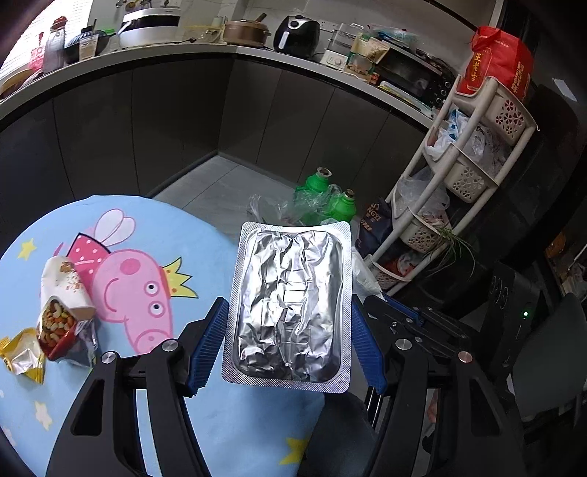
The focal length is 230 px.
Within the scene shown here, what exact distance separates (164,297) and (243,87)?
4.283 feet

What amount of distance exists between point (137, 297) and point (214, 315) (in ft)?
0.661

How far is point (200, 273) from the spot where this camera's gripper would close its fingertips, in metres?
0.181

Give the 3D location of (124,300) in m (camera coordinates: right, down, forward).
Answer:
(-0.199, 0.065, 0.216)

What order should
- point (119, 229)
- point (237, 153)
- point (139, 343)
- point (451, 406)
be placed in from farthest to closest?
1. point (237, 153)
2. point (119, 229)
3. point (139, 343)
4. point (451, 406)

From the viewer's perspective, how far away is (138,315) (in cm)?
21.3

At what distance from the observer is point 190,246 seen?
0.293 metres

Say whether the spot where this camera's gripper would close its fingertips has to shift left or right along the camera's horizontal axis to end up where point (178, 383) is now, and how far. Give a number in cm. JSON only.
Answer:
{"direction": "left", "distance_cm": 3.6}

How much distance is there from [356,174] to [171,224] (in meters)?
1.128

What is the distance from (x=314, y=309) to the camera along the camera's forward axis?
0.367 feet

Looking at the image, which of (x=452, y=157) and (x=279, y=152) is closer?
(x=452, y=157)

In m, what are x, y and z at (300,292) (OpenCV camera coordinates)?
(0.006, 0.024, 0.117)

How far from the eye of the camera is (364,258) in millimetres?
965

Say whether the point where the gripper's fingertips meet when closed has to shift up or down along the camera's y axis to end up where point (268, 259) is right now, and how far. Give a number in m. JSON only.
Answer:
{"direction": "up", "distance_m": 0.027}

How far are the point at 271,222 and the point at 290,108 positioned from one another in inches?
25.86

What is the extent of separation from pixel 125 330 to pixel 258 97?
1310 millimetres

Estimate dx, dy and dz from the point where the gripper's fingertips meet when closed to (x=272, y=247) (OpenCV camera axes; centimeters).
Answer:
(-0.9, -3.5, 0.0)

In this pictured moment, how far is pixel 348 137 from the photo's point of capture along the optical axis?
1.079 metres

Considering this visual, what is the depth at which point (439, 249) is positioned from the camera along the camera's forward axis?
0.736 meters

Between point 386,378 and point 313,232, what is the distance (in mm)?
91

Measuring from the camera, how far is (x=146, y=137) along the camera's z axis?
30.78 inches

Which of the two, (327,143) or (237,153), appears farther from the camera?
(237,153)

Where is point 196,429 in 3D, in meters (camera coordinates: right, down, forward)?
(-0.092, 0.184, 0.156)

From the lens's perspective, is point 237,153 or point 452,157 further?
point 237,153

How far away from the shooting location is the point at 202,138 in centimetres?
120.8

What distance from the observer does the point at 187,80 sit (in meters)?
0.783

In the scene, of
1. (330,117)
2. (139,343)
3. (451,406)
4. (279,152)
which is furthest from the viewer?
(279,152)
